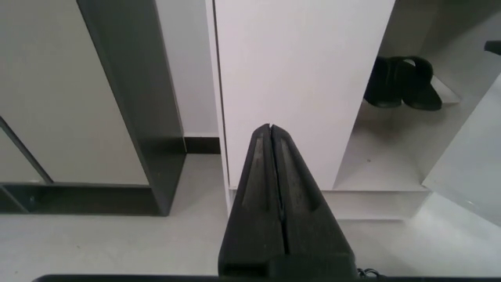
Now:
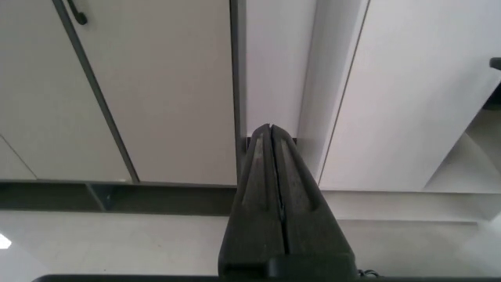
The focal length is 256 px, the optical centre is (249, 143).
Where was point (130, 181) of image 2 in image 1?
[42, 182]
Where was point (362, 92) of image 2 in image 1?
[238, 89]
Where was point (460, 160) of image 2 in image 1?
[383, 158]
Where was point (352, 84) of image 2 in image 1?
[225, 82]
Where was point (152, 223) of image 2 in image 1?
[74, 224]
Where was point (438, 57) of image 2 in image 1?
[301, 52]
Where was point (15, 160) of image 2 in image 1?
out of view
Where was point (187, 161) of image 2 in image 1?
[91, 161]
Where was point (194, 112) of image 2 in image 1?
[80, 112]
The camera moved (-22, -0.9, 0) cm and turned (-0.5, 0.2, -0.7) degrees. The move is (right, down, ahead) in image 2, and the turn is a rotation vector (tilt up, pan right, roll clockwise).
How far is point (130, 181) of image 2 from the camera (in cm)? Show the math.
In image 1: (42, 182)
Lens distortion: small
Corrected for the turn = (42, 182) rotated by (0.5, -0.2, 0.7) degrees = (40, 177)
Parallax in x = 40 − 130 = -90 px
Pixels from centre = 40 − 249 = -209 px
Depth = (focal length × move right − pixels from centre × move ahead) ÷ parallax = (256 × (-22) − (-209) × 0) ÷ (-90) = (-5632 − 0) ÷ (-90) = -5632 ÷ (-90) = 62.6 cm
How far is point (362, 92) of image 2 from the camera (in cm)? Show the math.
In image 1: (238, 89)
Lens distortion: small
Corrected for the turn = (238, 89) rotated by (0.5, -0.2, 0.7) degrees = (238, 87)
Parallax in x = 238 − 362 = -124 px
Pixels from centre = 238 − 249 = -11 px
Depth = (focal length × move right − pixels from centre × move ahead) ÷ parallax = (256 × (-22) − (-11) × 0) ÷ (-124) = (-5632 − 0) ÷ (-124) = -5632 ÷ (-124) = 45.4 cm
